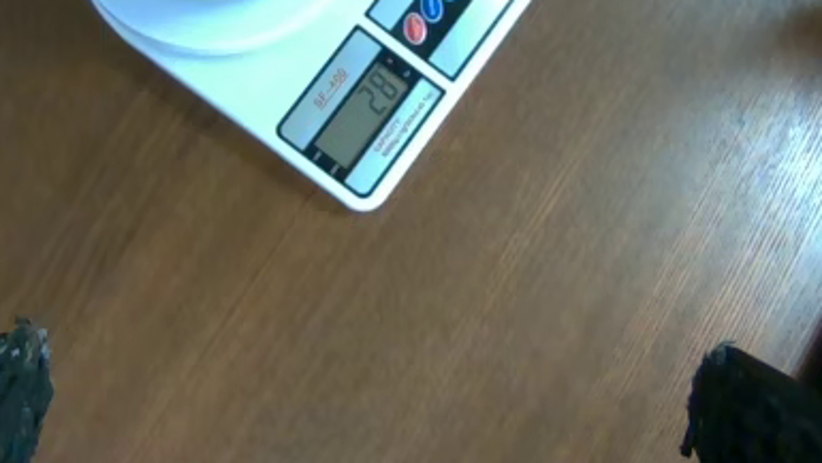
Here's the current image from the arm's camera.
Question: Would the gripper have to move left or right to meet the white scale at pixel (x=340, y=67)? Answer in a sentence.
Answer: To reach the white scale, the hand has to go left.

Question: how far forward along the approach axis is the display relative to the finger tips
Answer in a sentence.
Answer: The fingertips would draw level with the display after a forward move of 24.0 cm.

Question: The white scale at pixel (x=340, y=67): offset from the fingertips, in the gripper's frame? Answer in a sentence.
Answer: It's 2.0 cm to the left, 4.8 cm down and 25.1 cm forward.

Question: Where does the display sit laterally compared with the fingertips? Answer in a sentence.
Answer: Seen from the wrist camera, the display is offset from the fingertips by 0.8 cm to the left.

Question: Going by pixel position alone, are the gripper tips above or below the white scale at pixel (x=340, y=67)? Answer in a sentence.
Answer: In the image, the gripper tips are below the white scale at pixel (x=340, y=67).

